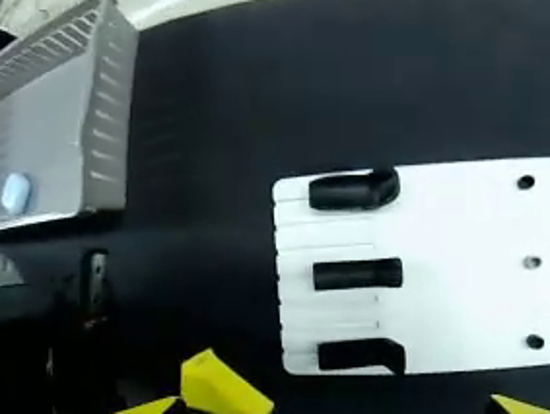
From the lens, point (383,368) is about 0.287 meters away.
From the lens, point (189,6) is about 0.410 meters away.
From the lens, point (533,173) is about 0.267 meters away.
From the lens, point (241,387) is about 0.156 meters away.
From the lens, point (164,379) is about 0.355 meters away.
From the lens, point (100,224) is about 0.408 meters away.
